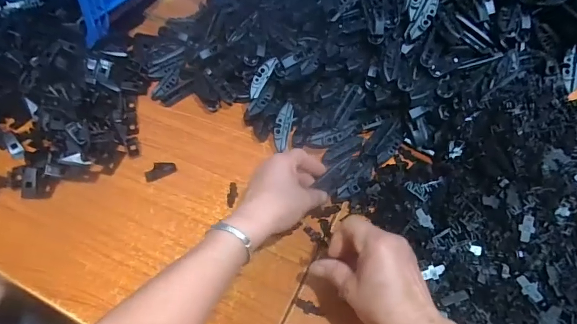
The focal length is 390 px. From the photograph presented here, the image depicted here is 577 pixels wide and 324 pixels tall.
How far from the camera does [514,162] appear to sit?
0.410m

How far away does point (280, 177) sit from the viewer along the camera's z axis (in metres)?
0.400

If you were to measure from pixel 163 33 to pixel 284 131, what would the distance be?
350mm

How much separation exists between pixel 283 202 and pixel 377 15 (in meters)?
0.289

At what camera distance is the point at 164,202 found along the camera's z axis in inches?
19.64

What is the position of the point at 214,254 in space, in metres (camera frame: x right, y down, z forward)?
(-0.062, 0.078, 0.326)

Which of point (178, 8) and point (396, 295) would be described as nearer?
point (396, 295)

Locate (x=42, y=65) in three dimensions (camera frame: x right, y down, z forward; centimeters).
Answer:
(-38.1, -14.9, 59.8)

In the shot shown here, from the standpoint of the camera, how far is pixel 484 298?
0.381 m

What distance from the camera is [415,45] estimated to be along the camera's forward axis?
1.731ft

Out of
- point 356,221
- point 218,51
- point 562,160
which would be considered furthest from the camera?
point 218,51

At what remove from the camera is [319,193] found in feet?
1.454

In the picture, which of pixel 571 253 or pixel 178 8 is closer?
pixel 571 253

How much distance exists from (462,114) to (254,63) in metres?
0.294

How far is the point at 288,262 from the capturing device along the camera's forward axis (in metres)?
0.444

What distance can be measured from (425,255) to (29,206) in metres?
0.489

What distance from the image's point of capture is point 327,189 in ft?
1.527

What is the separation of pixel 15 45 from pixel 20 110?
0.116 metres

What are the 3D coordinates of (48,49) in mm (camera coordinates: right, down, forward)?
(-381, -179, 615)

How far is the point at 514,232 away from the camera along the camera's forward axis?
388 millimetres

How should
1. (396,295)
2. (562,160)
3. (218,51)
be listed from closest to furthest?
(396,295) < (562,160) < (218,51)

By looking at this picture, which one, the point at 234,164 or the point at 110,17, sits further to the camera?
the point at 110,17

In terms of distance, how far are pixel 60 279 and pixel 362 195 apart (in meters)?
0.363
